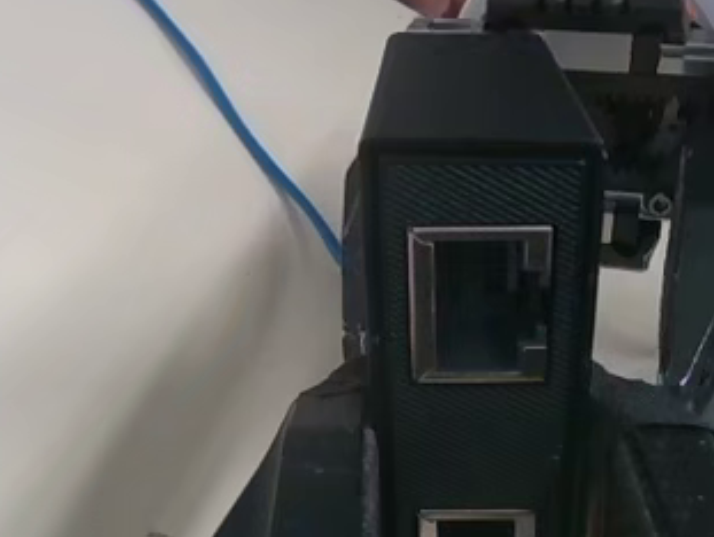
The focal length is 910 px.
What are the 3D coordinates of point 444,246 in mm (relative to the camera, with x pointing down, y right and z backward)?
(-2, 8, -80)

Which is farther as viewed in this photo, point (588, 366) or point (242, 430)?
point (242, 430)

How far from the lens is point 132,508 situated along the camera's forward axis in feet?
0.74

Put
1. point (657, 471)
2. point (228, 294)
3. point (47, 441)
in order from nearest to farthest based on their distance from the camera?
point (657, 471)
point (47, 441)
point (228, 294)

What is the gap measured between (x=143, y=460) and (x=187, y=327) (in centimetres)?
5.8

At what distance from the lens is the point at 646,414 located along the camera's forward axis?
0.256 ft

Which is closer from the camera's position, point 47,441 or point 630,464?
point 630,464

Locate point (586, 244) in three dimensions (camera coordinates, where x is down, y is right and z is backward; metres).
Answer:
(-0.002, 0.021, -0.081)

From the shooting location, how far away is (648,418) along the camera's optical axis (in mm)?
77

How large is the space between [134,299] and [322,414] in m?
0.21

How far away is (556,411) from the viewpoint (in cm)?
8.2

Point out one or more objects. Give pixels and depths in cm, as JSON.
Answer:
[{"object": "small black box", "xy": [478, 315], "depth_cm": 8.1}]

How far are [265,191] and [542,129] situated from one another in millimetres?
292

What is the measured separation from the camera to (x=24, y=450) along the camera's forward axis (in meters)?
0.23

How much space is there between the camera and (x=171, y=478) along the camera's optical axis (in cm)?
23.9

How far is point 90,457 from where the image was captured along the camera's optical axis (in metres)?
0.23

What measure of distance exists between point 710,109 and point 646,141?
1.3cm

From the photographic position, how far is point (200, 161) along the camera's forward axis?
0.37 meters
